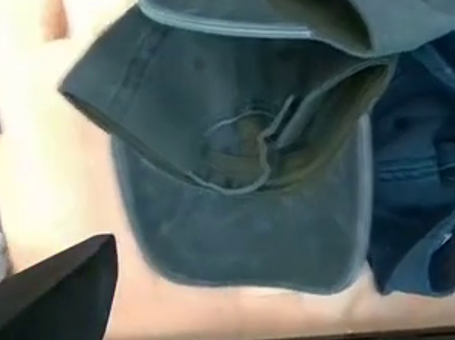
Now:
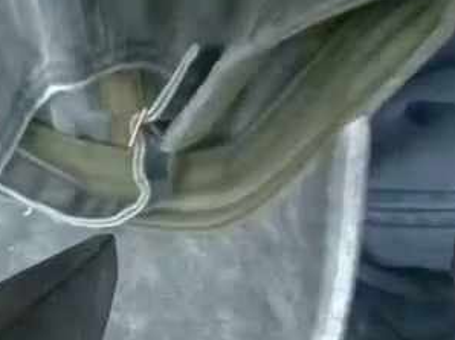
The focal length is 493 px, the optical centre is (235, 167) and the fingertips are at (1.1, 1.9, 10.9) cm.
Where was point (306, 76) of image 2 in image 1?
[342, 105]
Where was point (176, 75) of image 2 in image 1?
[282, 111]
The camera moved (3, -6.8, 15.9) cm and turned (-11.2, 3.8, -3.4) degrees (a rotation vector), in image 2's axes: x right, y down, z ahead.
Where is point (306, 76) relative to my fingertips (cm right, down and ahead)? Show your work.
Match in image 1: (342, 105)
Lens distortion: small
Corrected for the turn = (342, 105) rotated by (11.2, -3.8, 3.4) degrees = (319, 11)
Disparity in y = 11 - 76 = -65 px
Pixels from centre = 11 - 167 = -156 px
Depth = (focal length * move down - pixels from centre * move ahead) / disparity = (493 * (-6.8) - (-156) * 15.9) / (-65) = (-3352.4 - (-2480.4)) / (-65) = -872 / (-65) = 13.4 cm
Right of the camera = (x - centre x) * depth / focal length = (306 - 235) * 13.4 / 493 = 1.9 cm
Down from the camera = (y - centre y) * depth / focal length = (76 - 167) * 13.4 / 493 = -2.5 cm
Offset = (right, down, depth) - fingertips = (1.9, -2.5, 13.4) - (1.1, 1.9, 10.9) = (0.8, -4.4, 2.5) cm
Between the fingers? no
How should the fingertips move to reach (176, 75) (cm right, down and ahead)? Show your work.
Match in image 1: (282, 111)
Lens distortion: small
Corrected for the turn = (282, 111) rotated by (11.2, -3.8, 3.4) degrees = (257, 12)
Disparity in x = 257 - 176 = 81 px
Pixels from centre = 257 - 235 = 22 px
Depth = (focal length * move right - pixels from centre * move ahead) / disparity = (493 * 3 - 22 * 15.9) / 81 = (1479 - 349.8) / 81 = 1129.2 / 81 = 13.9 cm
Right of the camera = (x - centre x) * depth / focal length = (176 - 235) * 13.9 / 493 = -1.7 cm
Down from the camera = (y - centre y) * depth / focal length = (75 - 167) * 13.9 / 493 = -2.6 cm
Offset = (right, down, depth) - fingertips = (-1.7, -2.6, 13.9) - (1.1, 1.9, 10.9) = (-2.8, -4.5, 3.0) cm
Between the fingers? no
